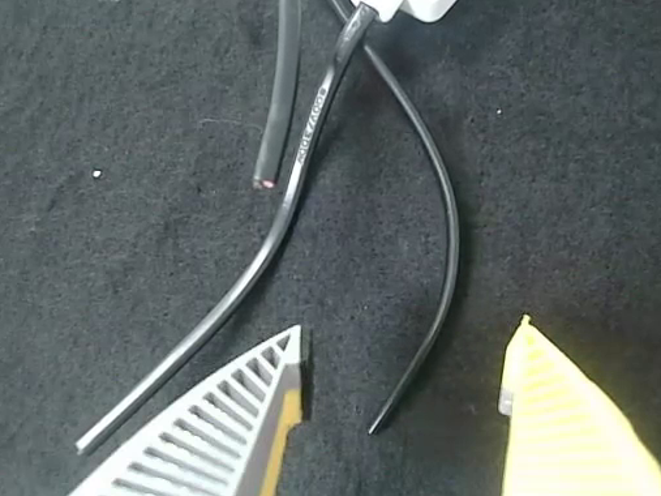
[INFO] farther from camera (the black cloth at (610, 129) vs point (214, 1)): point (214, 1)
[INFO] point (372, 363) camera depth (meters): 0.15
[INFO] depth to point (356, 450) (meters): 0.15
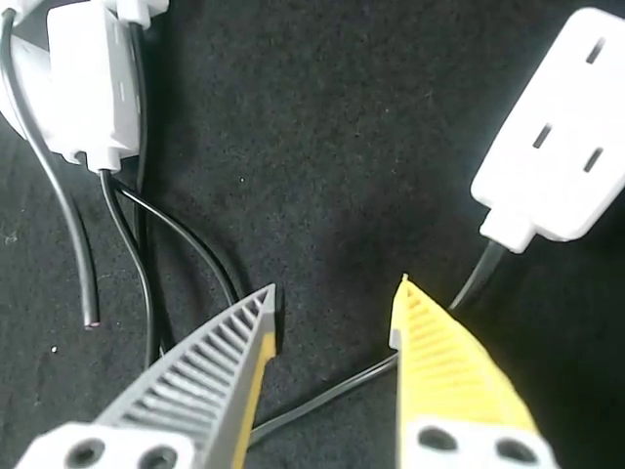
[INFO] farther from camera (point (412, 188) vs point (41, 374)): point (41, 374)
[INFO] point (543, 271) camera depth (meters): 0.12
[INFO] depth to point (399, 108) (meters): 0.13
